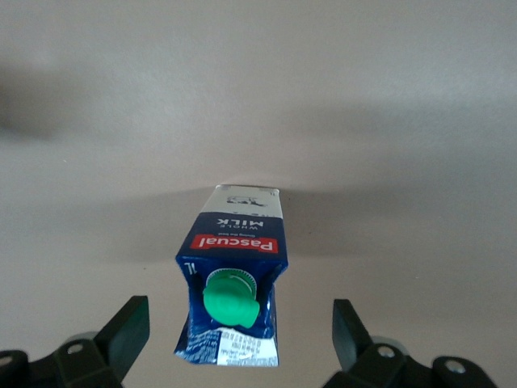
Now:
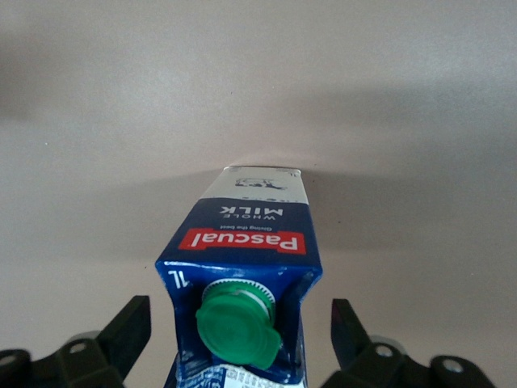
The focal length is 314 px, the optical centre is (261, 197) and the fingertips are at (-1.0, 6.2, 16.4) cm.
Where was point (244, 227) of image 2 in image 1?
[235, 234]
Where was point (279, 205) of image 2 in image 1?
[260, 219]
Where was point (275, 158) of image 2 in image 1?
[259, 179]
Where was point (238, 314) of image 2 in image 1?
[231, 291]
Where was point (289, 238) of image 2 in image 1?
[267, 242]
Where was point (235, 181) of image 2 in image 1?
[226, 198]
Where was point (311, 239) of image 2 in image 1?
[282, 243]
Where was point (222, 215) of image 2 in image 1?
[219, 225]
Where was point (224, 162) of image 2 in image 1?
[217, 181]
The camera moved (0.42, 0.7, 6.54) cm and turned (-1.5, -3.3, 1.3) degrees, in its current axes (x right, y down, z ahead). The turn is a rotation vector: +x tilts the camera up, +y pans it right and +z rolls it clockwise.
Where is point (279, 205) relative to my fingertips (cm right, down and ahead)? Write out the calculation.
Match in image 1: (260, 219)
Lens distortion: small
Corrected for the turn = (260, 219) rotated by (1.5, 3.3, -1.3) degrees = (278, 211)
Disparity in y = 211 − 205 = 6 px, too small to triangulate
Depth ≈ 19.5 cm
Right of the camera = (x − centre x) × depth / focal length = (279 − 261) × 19.5 / 314 = 1.1 cm
Down from the camera = (y − centre y) × depth / focal length = (205 − 197) × 19.5 / 314 = 0.5 cm
Offset = (right, down, depth) − fingertips = (1.1, 0.5, 19.5) − (-1.0, 6.2, 16.4) = (2.1, -5.7, 3.1) cm
Between the fingers? no
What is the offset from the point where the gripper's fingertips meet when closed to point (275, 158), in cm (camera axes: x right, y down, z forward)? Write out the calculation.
Match in image 1: (259, 179)
Lens distortion: small
Corrected for the turn = (259, 179) rotated by (1.5, 3.3, -1.3) degrees = (277, 171)
Disparity in y = 171 − 158 = 13 px
Pixels from centre = 171 − 197 = -26 px
Depth = (focal length × move down − pixels from centre × move ahead) / disparity = (314 × 0.7 − (-26) × 6.54) / 13 = (219.8 − (-170.04)) / 13 = 389.84 / 13 = 30.0 cm
Right of the camera = (x − centre x) × depth / focal length = (275 − 261) × 30.0 / 314 = 1.3 cm
Down from the camera = (y − centre y) × depth / focal length = (158 − 197) × 30.0 / 314 = -3.7 cm
Offset = (right, down, depth) − fingertips = (1.3, -3.7, 30.0) − (-1.0, 6.2, 16.4) = (2.3, -9.9, 13.6) cm
Between the fingers? no
